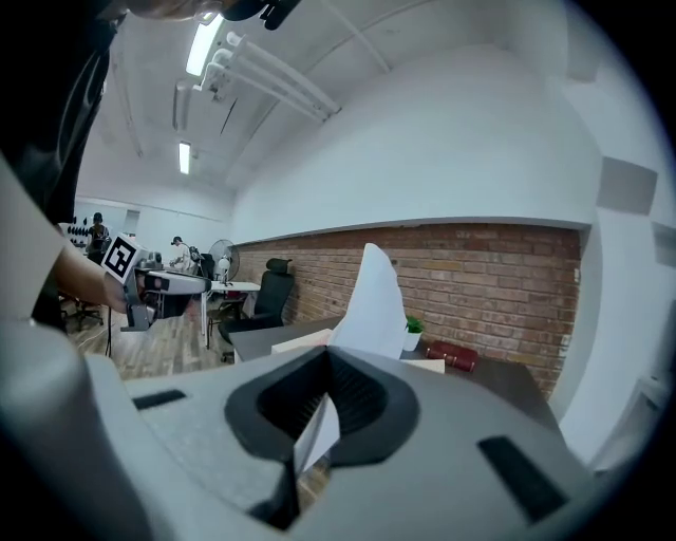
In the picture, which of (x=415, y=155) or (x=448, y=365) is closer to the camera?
(x=448, y=365)

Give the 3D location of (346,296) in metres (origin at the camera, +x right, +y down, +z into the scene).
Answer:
(0.116, 0.204, 1.231)

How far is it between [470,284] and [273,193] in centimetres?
236.9

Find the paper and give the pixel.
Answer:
(371, 304)

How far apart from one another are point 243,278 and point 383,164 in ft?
10.32

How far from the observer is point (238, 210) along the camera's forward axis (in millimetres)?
3424

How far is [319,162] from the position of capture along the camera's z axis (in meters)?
1.40

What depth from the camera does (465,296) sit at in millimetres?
694

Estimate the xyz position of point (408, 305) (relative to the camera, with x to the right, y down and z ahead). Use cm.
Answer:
(46.2, 21.7, 90.6)

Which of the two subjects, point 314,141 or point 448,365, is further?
point 314,141

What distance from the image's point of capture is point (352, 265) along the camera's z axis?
1226 millimetres

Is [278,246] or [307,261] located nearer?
[307,261]

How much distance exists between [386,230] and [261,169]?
284.9cm

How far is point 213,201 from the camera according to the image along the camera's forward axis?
3.50 meters

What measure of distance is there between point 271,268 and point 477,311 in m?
1.80

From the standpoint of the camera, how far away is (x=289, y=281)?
5.148 feet

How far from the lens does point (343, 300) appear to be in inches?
49.19

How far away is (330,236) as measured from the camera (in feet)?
4.64
